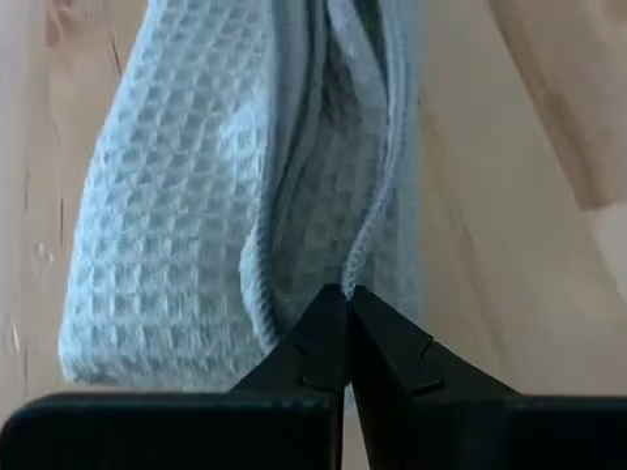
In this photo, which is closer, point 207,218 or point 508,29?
point 207,218

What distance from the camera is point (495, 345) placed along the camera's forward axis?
0.440ft

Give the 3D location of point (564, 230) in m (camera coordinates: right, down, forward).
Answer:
(0.086, -0.002, 0.146)

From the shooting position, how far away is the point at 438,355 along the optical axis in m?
0.069

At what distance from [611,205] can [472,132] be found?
0.054 metres

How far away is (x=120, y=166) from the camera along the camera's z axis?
12.7 cm

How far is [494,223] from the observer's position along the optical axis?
5.74 inches

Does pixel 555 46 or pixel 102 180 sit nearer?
pixel 102 180

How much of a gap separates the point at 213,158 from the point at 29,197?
7.2 cm

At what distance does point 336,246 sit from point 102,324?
0.069 meters

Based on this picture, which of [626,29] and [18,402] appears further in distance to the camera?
[626,29]

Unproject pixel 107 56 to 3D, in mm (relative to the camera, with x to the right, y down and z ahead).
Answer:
(-81, -70, 164)

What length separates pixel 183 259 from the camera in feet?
0.393

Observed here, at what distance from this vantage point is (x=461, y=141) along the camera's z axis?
15.5cm

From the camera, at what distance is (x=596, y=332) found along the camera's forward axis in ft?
0.445

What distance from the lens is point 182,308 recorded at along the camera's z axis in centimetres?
11.7

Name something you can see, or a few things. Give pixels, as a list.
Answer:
- waffle-weave cloth (265, 196)
